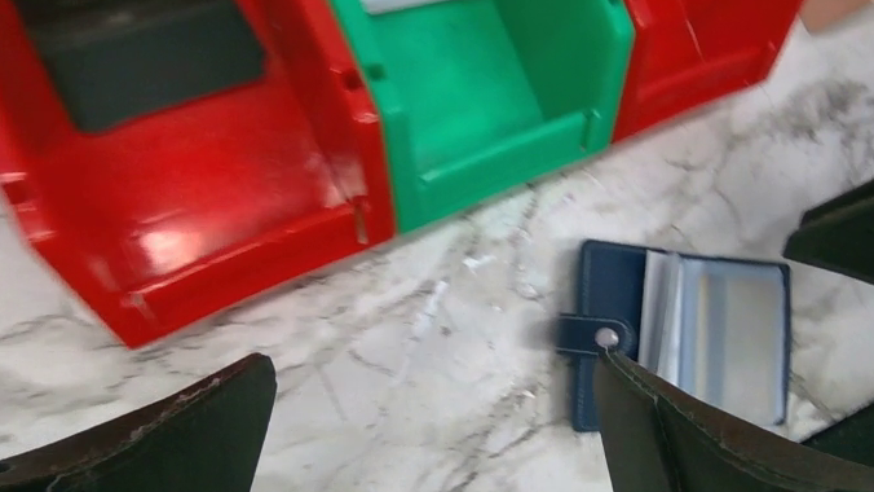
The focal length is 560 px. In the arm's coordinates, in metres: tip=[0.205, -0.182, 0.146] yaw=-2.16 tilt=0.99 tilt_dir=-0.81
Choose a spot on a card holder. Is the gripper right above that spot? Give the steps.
Card holder: at (688, 311)
Spot straight below the gripper: (361, 354)
Error right in the image ~ 0.188 m
Error up in the image ~ 0.023 m
Image right, in the arm's axes = (cos(yaw), sin(yaw)) = (cos(-2.16), sin(-2.16)) = (-0.556, -0.831)
Image up, in the arm's axes = (-sin(yaw), cos(yaw)) = (0.831, -0.556)
Move = error right * image right + error up * image up = 0.188 * (-0.556, -0.831) + 0.023 * (0.831, -0.556) = (-0.085, -0.169) m
New position = tip + move = (0.205, -0.182) + (-0.085, -0.169) = (0.120, -0.351) m
Distance to move = sqrt((-0.085)**2 + (-0.169)**2) = 0.189 m
Lined up (within 0.02 m)? 0.189 >= 0.02, so no
